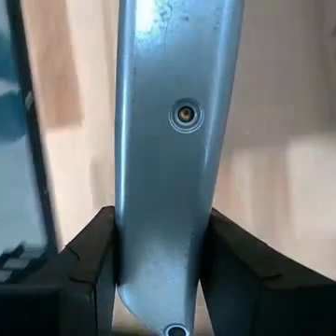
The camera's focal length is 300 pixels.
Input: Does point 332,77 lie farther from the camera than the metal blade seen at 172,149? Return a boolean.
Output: true
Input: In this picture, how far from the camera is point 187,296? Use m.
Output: 0.094 metres
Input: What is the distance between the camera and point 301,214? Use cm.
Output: 25.2 centimetres
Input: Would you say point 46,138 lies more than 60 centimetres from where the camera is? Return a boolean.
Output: false
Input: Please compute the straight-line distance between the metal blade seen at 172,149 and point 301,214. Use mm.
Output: 206 millimetres
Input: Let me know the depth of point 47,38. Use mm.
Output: 281 millimetres
